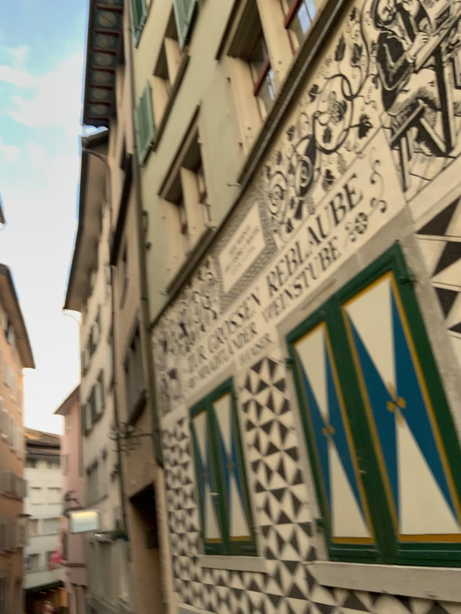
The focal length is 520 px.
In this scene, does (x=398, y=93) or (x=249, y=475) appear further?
(x=249, y=475)

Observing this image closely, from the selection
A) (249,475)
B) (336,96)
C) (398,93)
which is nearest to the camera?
(398,93)

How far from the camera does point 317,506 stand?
140 inches

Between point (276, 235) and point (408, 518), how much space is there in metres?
2.32

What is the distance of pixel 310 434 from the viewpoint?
3656 mm

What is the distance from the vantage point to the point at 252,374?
180 inches

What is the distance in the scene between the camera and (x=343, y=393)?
3244 millimetres

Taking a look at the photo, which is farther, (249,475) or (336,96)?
(249,475)

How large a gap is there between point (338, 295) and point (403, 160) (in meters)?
0.94

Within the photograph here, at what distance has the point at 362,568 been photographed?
305cm

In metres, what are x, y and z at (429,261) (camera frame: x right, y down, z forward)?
(0.98, -0.22, 2.55)

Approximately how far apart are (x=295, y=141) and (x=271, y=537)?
3.12 m

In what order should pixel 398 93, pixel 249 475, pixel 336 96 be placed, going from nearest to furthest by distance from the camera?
pixel 398 93
pixel 336 96
pixel 249 475

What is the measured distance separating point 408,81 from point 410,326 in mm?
1253

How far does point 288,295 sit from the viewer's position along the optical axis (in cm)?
397

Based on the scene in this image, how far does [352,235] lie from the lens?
316cm

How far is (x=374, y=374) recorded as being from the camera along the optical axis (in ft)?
9.63

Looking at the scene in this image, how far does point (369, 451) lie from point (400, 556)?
0.56 meters

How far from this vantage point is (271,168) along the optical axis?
4266 millimetres

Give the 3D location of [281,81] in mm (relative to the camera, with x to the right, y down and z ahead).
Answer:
(388, -1755, 4066)

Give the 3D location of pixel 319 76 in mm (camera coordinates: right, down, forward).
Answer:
(590, -1535, 3482)

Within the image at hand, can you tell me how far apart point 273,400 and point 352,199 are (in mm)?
1810
